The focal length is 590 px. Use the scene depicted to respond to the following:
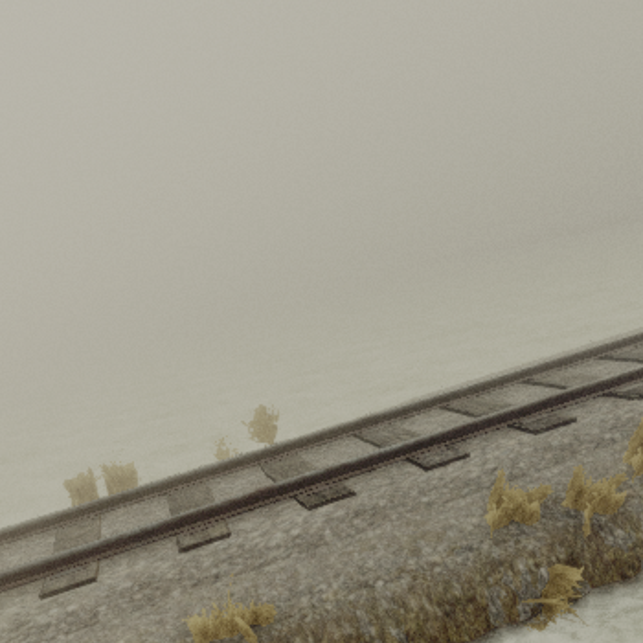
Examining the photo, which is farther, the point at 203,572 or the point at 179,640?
the point at 203,572

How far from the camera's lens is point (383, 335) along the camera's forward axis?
27801 millimetres

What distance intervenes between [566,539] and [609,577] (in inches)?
17.3

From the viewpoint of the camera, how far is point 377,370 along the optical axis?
65.9ft

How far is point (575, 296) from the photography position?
2609cm

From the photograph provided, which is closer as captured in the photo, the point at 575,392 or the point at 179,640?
the point at 179,640

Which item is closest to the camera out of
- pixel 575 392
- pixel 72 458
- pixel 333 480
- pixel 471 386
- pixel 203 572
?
pixel 203 572

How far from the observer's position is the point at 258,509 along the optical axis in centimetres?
640

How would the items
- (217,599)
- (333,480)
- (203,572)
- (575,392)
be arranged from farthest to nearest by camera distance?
1. (575,392)
2. (333,480)
3. (203,572)
4. (217,599)

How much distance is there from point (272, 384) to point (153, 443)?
246 inches

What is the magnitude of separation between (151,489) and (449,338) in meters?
17.2

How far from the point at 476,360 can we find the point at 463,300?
16131mm

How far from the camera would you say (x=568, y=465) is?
20.8 feet

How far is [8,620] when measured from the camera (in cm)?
489

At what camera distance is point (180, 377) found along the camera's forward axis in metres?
28.0

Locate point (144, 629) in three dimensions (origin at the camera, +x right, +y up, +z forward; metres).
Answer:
(-1.51, -2.63, 4.60)

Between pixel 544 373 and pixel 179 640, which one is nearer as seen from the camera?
pixel 179 640

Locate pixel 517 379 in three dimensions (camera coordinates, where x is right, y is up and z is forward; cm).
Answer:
(291, -94, 932)

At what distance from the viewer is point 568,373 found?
362 inches
